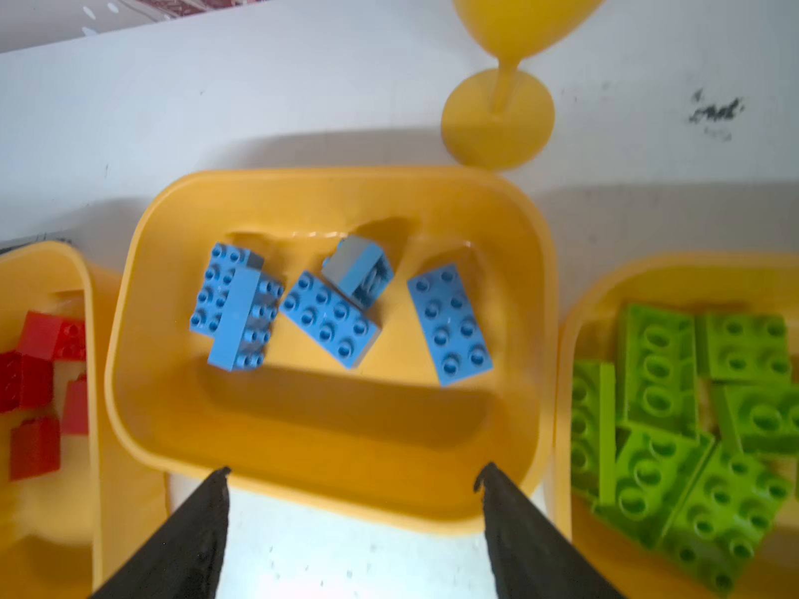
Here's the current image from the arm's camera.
Compared with the small blue brick near (444, 308), which side edge of the frame is the lime green lego near (743, 344) closer to, right or left?
Answer:
Right.
If the centre marker had to be moved to sit on the lime green lego near (743, 344), should the marker go right or left?
Answer:
Right.
If the gripper swept sideways toward the small blue brick near (444, 308), which of its sides, left or right, would the gripper reach first, as seen from the camera?
Answer:
Left.
